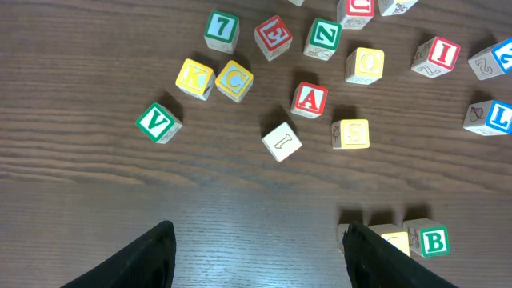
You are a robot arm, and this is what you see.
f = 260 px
### Relative move from jaws to the green cube at pixel (222, 27)?
3.6 centimeters to the left, then 6.3 centimeters up, then 22.1 centimeters forward

### Looking at this frame, should the TCP go left to align with the pale block at pixel (282, 142)? Yes or no?
No

### depth of the pale block at pixel (282, 142)
26.5 centimeters

